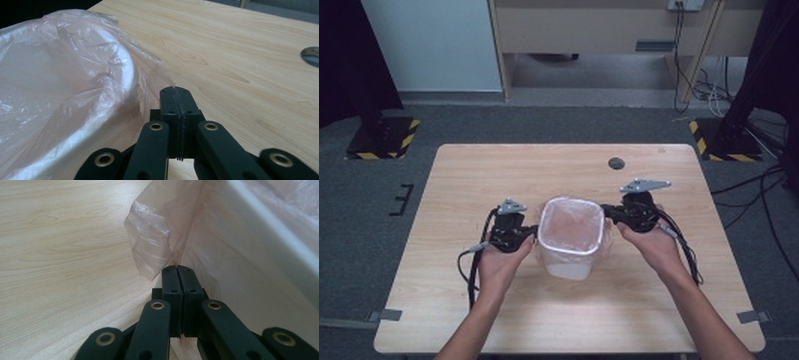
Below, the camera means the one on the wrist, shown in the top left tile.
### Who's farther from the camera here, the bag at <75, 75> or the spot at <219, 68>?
The spot at <219, 68>

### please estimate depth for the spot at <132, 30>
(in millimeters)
Around 379mm

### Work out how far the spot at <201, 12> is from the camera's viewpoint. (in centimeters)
Around 38.0cm

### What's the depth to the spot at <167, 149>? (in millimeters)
Around 61mm

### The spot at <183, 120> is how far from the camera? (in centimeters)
Around 8.0cm

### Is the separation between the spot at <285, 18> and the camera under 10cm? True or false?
False

